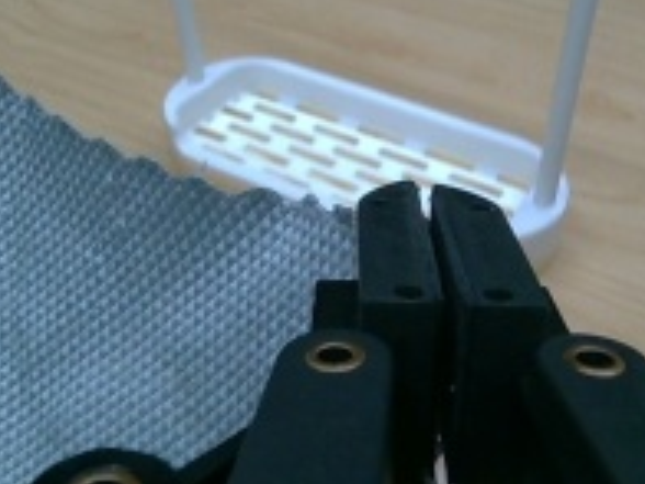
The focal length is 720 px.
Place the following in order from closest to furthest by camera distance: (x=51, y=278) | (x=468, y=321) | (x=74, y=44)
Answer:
(x=468, y=321)
(x=51, y=278)
(x=74, y=44)

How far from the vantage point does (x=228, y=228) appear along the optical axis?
14.9 centimetres

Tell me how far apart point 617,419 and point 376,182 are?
0.212 meters

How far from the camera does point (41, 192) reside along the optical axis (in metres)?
0.165

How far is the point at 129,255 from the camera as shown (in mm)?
160

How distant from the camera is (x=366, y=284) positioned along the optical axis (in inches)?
3.28

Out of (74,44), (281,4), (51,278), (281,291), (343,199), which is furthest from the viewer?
(281,4)

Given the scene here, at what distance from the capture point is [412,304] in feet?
0.259

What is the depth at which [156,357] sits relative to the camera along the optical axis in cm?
14.4

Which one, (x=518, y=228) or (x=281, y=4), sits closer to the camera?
(x=518, y=228)

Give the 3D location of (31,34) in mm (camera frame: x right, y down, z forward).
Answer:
(-160, -114, 398)

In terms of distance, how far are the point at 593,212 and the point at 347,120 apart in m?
0.107

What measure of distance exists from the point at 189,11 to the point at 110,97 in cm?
8.3

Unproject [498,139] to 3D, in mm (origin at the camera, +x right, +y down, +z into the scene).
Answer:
(67, -39, 268)

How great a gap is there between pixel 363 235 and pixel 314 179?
0.591ft

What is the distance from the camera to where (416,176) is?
0.273m

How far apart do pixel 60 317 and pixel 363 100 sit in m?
0.173

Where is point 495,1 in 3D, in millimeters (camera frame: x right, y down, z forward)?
(104, -145, 421)

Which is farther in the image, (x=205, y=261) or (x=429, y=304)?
(x=205, y=261)

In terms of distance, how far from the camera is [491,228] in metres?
0.096

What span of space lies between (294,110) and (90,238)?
16.1 centimetres

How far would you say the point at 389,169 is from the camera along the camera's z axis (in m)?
0.277
